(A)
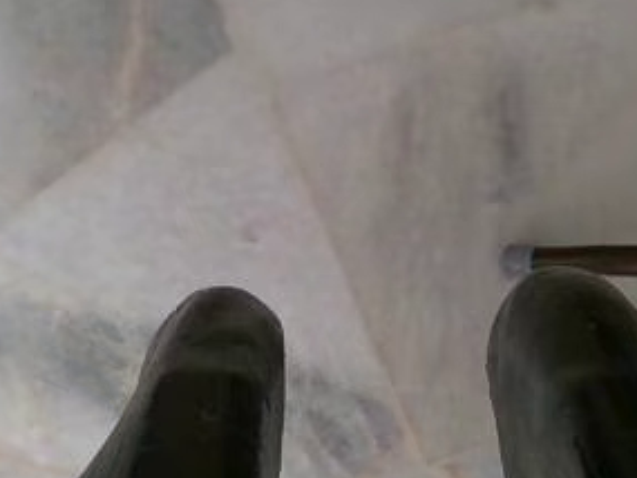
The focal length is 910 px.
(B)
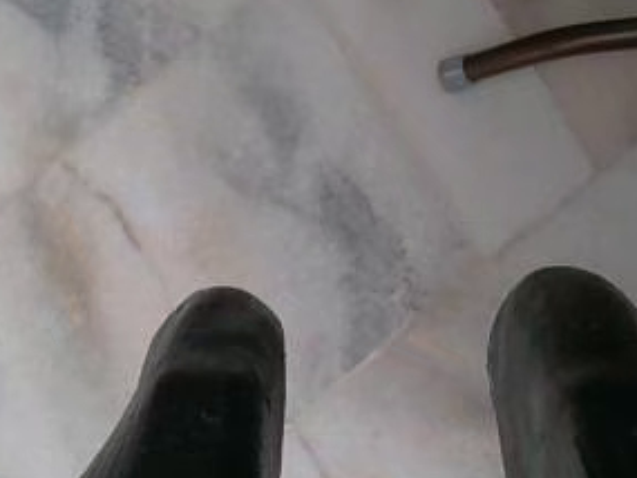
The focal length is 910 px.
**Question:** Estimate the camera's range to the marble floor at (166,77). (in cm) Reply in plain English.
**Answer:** Close to 71.7 centimeters.

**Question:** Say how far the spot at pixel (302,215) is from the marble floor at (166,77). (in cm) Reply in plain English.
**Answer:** About 15.3 centimeters.

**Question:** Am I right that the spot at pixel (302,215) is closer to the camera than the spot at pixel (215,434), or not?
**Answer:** No

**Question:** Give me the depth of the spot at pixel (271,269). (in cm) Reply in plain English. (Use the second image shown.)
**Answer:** Estimated at 68.6 centimeters.

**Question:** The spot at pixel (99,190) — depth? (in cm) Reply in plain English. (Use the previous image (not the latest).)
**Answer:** Looks like 69.3 centimeters.

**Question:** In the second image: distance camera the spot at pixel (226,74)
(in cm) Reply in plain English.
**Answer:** It's 71.5 centimeters away.

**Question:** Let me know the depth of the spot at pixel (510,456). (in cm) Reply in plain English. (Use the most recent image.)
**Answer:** Roughly 8.8 centimeters from the viewpoint.

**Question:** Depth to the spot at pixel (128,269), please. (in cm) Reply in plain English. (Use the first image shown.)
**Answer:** 67.7 centimeters or so.

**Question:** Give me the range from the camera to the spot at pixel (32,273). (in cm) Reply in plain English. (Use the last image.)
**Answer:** Looks like 69.1 centimeters.

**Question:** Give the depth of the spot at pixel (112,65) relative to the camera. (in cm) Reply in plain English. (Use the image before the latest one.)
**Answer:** The camera is 72.1 centimeters from the spot at pixel (112,65).

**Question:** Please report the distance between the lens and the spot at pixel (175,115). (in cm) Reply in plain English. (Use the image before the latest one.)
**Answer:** 70.8 centimeters.

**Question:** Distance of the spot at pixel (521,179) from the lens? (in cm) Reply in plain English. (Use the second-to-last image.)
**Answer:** It's 69.0 centimeters away.

